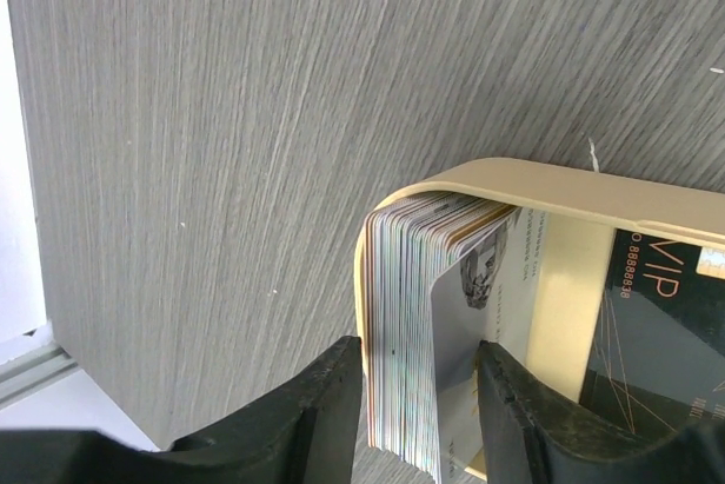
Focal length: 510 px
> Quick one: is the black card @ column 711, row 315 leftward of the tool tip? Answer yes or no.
No
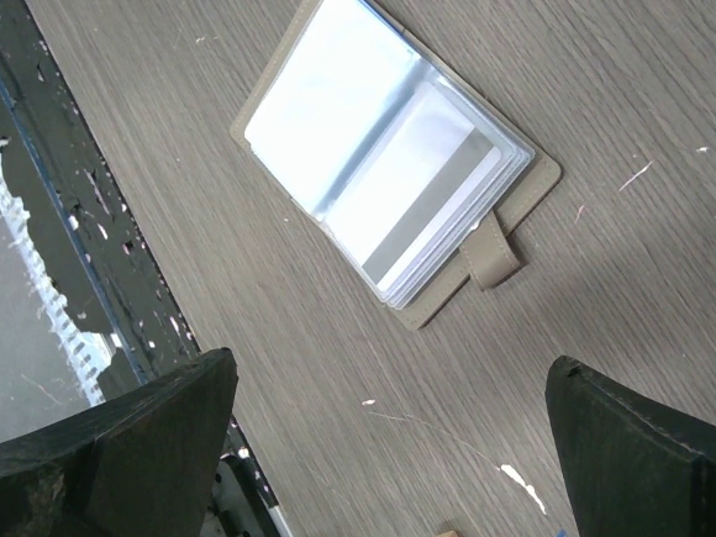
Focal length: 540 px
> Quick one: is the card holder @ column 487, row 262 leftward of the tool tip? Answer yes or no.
No
